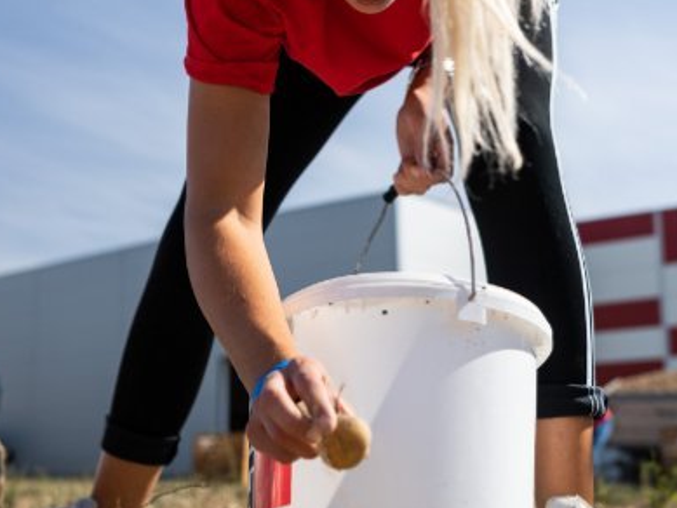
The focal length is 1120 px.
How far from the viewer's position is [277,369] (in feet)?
4.92

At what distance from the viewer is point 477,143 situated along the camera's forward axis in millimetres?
2045

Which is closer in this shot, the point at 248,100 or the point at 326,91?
the point at 248,100

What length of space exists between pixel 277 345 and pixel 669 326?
13022 mm

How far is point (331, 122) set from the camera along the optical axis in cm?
228

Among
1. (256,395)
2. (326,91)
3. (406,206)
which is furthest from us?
(406,206)

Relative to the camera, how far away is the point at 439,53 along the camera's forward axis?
144 centimetres

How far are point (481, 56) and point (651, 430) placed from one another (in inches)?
329

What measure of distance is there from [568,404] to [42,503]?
10.6 feet

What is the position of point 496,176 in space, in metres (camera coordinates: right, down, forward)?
(0.28, -0.14, 2.03)

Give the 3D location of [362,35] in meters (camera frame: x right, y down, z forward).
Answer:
(0.04, -0.37, 1.91)

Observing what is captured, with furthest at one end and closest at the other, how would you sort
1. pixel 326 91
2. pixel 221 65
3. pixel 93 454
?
1. pixel 93 454
2. pixel 326 91
3. pixel 221 65

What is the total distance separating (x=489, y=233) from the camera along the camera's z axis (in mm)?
2072

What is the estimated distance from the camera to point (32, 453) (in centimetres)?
1580

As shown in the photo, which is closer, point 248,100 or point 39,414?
point 248,100

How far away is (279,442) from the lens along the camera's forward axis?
1.44 m

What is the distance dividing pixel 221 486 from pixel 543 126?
180 inches

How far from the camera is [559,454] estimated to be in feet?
6.35

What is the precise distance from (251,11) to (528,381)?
0.72 m

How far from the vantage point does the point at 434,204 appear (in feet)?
38.7

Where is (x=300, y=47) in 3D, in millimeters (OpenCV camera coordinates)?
(-66, -355, 1914)

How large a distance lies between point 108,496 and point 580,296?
113 cm

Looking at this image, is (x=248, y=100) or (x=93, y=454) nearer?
(x=248, y=100)
